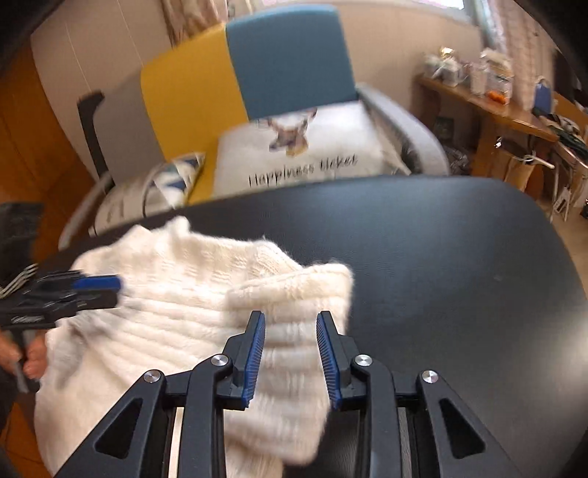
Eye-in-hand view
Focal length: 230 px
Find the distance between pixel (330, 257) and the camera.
It's 8.9 inches away.
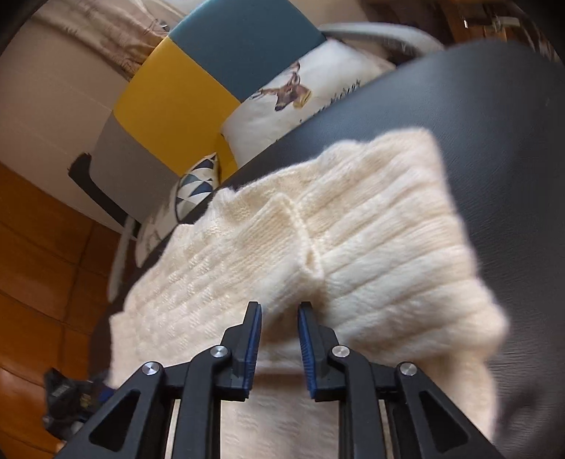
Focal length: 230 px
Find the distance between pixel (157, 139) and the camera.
It's 28.0 inches away.
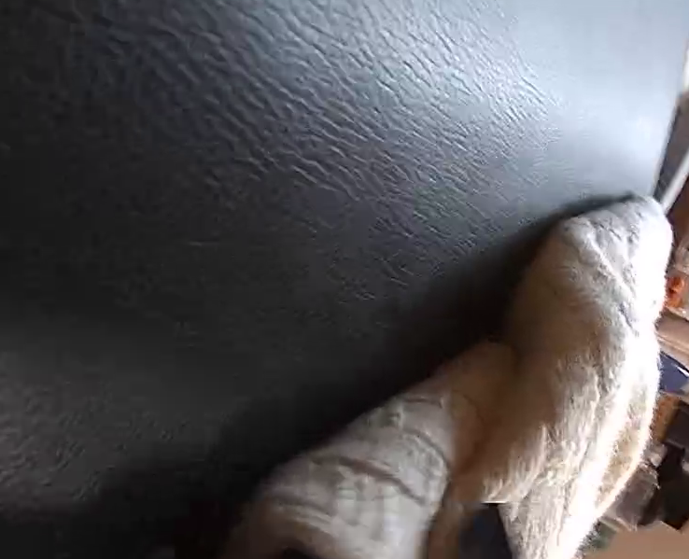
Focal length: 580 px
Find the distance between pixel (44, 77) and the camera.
It's 2.2 inches away.
